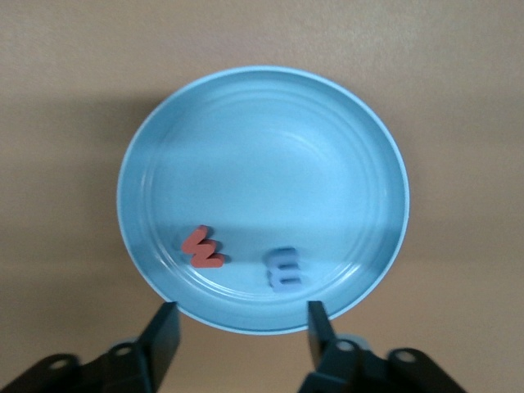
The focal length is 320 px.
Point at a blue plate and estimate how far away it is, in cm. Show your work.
Pixel: (264, 155)
Edge pixels: (117, 200), (408, 200)
Size in the image = 408 - 117 = 291 px
True size: about 19.4 cm
Depth = focal length * true size / size in the image = 320 * 19.4 / 291 = 21.3 cm
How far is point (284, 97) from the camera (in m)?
0.200
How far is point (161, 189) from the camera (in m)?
0.225
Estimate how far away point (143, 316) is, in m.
0.275
